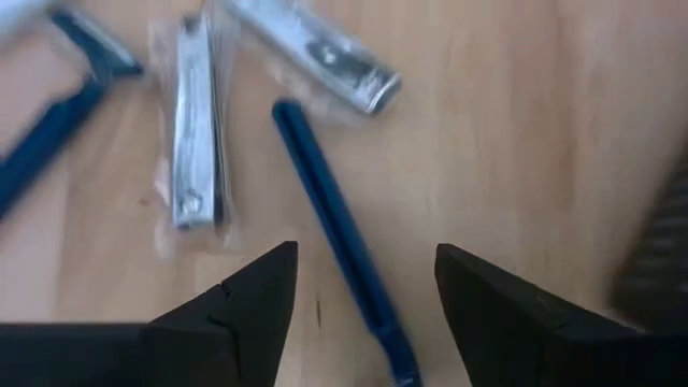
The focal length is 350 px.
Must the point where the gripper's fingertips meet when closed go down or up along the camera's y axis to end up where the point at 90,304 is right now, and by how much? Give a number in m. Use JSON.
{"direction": "down", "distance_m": 0.021}

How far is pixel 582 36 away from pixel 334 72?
0.092 metres

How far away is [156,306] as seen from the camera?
123mm

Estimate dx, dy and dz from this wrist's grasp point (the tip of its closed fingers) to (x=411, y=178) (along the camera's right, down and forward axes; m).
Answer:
(0.014, -0.024, 0.015)

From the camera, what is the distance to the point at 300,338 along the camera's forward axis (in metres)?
0.119

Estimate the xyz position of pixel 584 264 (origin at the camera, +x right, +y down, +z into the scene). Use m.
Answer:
(0.083, 0.024, 0.118)

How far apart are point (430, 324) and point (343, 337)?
0.030m

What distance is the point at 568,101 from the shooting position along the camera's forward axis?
0.124m

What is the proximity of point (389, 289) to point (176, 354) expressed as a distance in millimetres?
88

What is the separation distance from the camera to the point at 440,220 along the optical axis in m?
0.122

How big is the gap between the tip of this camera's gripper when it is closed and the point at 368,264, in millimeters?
8

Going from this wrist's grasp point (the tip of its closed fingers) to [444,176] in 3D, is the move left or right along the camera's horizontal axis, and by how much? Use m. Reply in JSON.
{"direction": "right", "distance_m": 0.026}

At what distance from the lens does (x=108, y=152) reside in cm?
13.1

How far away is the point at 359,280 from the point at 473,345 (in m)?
0.041

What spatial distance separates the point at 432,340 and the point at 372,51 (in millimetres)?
105

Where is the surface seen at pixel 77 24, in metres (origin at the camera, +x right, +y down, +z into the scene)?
(-0.095, -0.062, 0.124)

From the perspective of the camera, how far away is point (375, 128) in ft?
0.416

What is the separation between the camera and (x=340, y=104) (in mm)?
128

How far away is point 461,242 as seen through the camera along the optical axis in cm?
12.1

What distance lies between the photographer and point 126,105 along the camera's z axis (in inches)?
5.23

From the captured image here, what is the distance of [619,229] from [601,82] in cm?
5.3

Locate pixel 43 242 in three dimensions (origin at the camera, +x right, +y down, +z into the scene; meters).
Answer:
(-0.111, 0.017, 0.128)
